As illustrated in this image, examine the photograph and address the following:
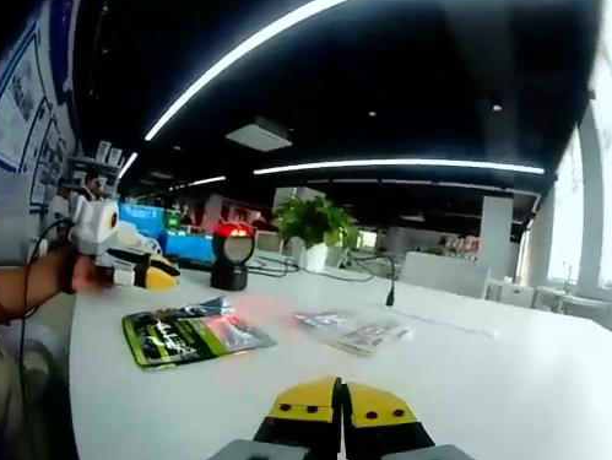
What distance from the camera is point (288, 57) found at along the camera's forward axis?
2432mm

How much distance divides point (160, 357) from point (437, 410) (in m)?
0.24

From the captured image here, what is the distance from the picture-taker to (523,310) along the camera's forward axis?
2.002 feet

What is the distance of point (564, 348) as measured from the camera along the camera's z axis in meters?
0.25

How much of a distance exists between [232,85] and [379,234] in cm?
390.0

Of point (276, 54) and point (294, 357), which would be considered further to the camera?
point (276, 54)

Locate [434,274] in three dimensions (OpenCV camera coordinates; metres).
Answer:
(0.606, 0.205, 1.110)

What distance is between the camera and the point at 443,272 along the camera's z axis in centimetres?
108.5

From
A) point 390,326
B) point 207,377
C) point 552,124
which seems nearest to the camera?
point 207,377

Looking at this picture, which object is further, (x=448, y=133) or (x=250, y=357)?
(x=448, y=133)

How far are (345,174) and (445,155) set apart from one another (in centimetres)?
204.3

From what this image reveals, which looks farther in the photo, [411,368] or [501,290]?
[501,290]

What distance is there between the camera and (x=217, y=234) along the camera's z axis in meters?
0.52

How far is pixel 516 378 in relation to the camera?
0.624ft

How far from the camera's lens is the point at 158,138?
4889 millimetres

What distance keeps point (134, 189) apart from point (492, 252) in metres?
8.40

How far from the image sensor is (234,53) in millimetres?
2142

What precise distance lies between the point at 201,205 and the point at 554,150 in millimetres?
6897

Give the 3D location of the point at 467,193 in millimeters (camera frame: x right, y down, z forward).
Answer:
(3211, -820, 4484)

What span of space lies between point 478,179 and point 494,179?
1.037 ft

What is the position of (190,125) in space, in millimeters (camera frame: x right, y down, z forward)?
(-2225, -1964, 4281)

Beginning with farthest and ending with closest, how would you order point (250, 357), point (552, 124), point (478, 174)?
point (478, 174) > point (552, 124) > point (250, 357)

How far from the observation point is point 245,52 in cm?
211.5
